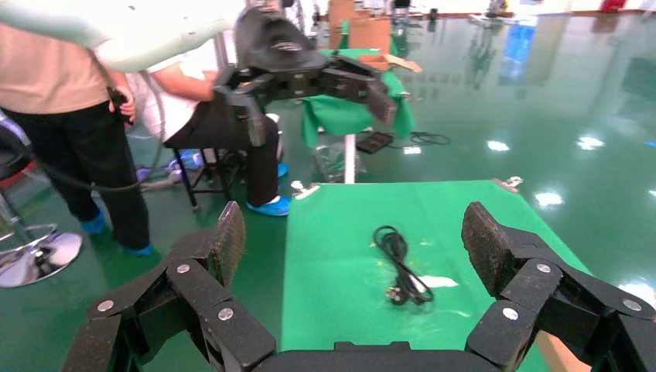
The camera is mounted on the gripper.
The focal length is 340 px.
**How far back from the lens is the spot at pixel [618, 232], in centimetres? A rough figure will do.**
182 centimetres

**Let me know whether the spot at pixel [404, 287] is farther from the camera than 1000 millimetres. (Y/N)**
N

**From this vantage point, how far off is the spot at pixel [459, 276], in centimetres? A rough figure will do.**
65 centimetres

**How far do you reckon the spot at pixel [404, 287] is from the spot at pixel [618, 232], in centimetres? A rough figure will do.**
188 centimetres

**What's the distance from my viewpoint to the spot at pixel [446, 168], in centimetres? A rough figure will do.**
241 centimetres

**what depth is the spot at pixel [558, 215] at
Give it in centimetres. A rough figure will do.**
196 centimetres

